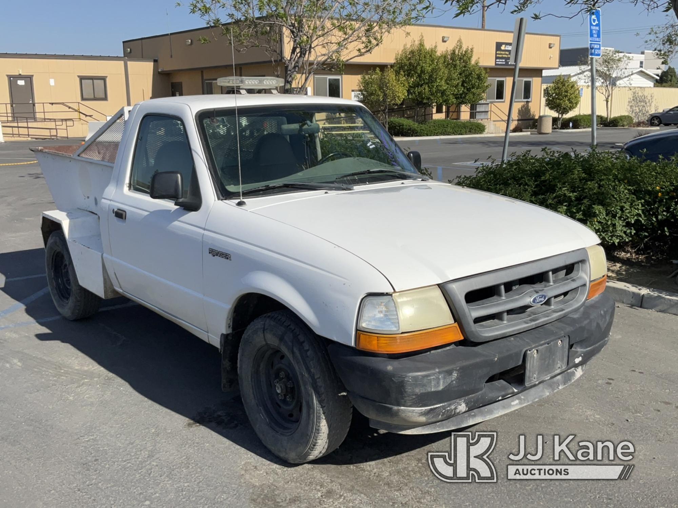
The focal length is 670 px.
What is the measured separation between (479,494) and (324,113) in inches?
112

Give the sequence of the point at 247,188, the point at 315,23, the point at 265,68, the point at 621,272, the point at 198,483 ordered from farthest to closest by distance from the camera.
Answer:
the point at 265,68
the point at 315,23
the point at 621,272
the point at 247,188
the point at 198,483

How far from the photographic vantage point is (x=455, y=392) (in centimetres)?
313

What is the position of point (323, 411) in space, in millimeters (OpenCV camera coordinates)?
(-77, 787, 3346)

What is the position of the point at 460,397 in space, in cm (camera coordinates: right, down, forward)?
(57, 68, 316)

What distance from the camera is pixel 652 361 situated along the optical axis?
5.07 m

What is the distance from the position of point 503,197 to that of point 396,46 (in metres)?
31.6

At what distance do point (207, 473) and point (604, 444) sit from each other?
227 cm

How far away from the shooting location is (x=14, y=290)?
23.4ft

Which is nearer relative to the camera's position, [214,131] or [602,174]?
[214,131]

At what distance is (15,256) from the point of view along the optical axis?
8.60 m

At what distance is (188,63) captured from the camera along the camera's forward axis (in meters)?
36.9

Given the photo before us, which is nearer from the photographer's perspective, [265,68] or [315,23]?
[315,23]

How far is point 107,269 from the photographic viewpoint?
5.19 m

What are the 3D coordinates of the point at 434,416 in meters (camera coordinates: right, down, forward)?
(0.45, 0.76, 3.14)

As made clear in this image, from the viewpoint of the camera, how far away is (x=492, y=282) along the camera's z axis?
3.27m

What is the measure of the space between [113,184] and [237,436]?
2219 millimetres

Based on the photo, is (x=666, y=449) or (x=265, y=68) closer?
(x=666, y=449)

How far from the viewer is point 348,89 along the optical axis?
34344 mm

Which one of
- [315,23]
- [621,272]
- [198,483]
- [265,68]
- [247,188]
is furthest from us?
[265,68]

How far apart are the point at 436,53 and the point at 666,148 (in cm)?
2528

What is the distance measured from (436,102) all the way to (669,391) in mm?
31379

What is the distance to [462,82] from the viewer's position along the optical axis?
35156 millimetres
